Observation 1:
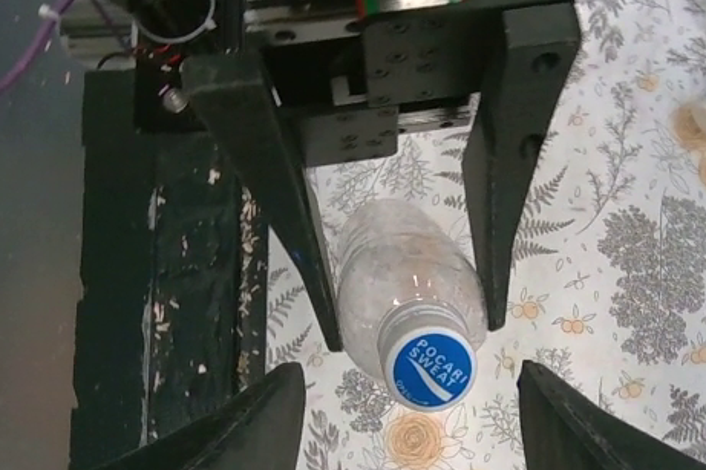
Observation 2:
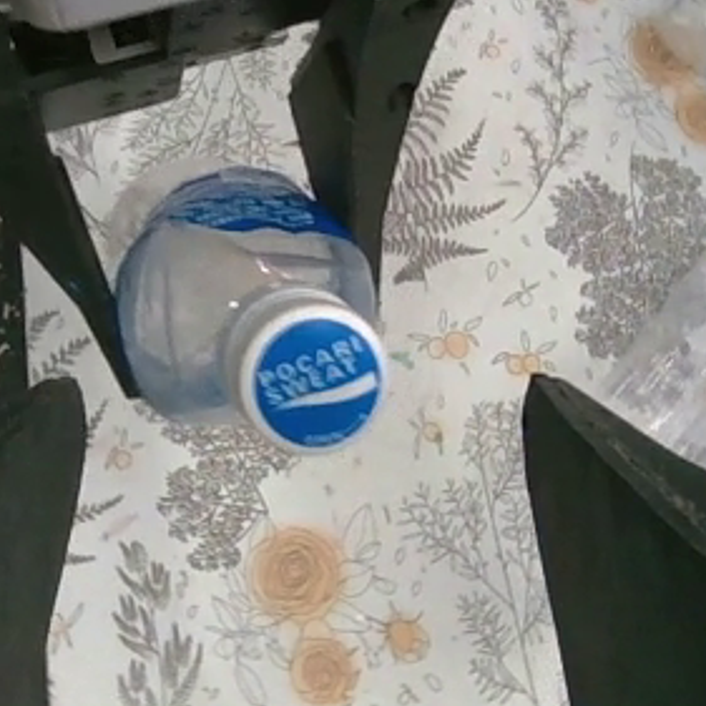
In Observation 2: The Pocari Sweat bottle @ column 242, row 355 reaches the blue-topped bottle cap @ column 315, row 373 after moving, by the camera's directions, 1.4 cm to the right, 0.3 cm down and 0.2 cm back.
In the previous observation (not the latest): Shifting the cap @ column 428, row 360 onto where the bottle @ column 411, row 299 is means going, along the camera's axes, 0.5 cm to the left, 1.9 cm up and 2.8 cm forward.
